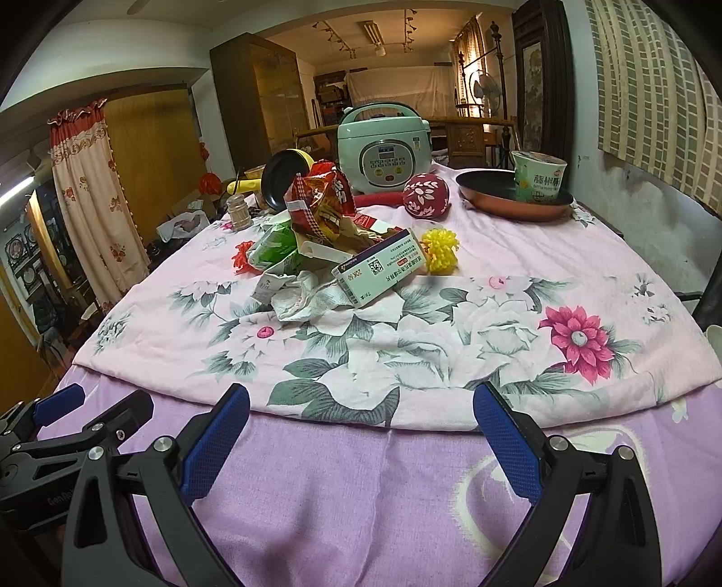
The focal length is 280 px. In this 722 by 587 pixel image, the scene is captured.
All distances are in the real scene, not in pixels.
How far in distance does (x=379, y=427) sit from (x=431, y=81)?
17.627ft

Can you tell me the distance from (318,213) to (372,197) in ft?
0.896

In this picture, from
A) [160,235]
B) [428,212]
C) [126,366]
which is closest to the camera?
[126,366]

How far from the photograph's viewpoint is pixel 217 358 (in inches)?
9.73

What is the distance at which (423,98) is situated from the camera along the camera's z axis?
377.4 cm

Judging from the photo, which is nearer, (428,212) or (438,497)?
(438,497)

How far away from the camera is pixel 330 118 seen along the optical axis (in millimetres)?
4265

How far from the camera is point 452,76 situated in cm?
339.4

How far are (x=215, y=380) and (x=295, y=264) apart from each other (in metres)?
0.144

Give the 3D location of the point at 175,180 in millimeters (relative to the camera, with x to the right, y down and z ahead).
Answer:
(-1542, -1050, 1743)

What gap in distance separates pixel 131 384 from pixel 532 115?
7.347ft

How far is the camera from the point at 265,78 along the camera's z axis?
181.7 cm

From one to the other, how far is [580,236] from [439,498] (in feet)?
1.467

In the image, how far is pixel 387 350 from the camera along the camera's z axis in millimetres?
231

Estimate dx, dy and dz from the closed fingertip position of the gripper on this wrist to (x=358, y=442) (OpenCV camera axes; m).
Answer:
(-0.004, 0.055, 0.044)

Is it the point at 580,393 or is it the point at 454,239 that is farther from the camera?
the point at 454,239

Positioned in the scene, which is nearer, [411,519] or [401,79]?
[411,519]

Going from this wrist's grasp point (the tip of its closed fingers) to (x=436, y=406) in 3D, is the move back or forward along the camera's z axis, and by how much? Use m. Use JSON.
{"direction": "forward", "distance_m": 0.046}

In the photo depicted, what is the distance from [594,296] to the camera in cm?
23.5

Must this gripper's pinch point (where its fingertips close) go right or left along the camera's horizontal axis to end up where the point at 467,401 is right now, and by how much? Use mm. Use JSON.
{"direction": "right", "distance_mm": 71}

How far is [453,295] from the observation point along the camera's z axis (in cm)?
27.6

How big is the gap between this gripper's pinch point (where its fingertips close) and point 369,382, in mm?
76

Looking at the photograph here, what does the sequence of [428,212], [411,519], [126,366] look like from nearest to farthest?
1. [411,519]
2. [126,366]
3. [428,212]

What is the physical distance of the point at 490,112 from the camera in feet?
6.583

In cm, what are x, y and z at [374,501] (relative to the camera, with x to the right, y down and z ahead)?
(0.7, 11.8, 13.9)

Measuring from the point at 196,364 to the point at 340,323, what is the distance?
6.12 inches

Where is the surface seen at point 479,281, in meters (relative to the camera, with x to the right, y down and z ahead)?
(0.127, -0.028, 0.282)
